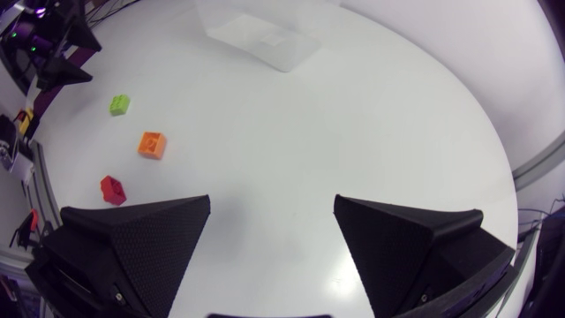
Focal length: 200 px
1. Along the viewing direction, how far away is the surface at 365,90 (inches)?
12.8 inches
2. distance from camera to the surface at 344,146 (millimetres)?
271 millimetres
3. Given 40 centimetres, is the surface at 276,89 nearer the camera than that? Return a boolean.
true
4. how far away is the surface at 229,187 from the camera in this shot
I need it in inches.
9.4 inches
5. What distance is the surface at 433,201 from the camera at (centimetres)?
23.6 centimetres
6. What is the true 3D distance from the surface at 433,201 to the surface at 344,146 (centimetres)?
18.0 centimetres
